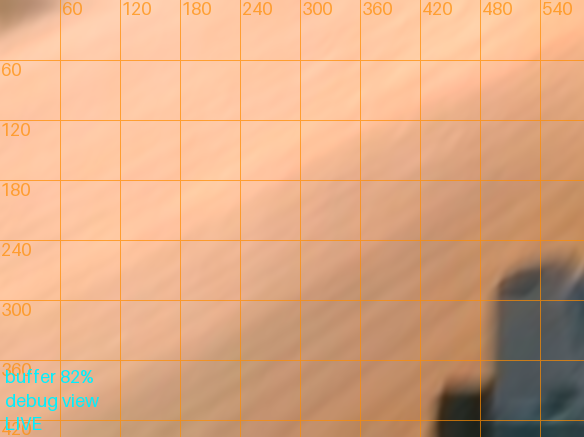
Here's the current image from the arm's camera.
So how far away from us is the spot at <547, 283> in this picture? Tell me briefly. Around 9.9cm.
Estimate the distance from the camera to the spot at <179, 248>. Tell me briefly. About 14.0cm from the camera.
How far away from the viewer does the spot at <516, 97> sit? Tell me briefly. Roughly 15.4cm from the viewpoint.
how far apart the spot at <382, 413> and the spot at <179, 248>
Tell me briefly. I'd say 3.7cm.
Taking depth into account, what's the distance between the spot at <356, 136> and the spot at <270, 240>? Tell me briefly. Estimated: 2.2cm.
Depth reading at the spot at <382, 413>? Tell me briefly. Roughly 13.5cm from the viewpoint.
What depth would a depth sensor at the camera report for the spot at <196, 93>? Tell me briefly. 14.8cm or so.
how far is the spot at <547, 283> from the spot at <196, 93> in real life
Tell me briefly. About 6.8cm apart.
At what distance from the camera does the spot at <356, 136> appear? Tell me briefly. It's roughly 14.8cm from the lens.
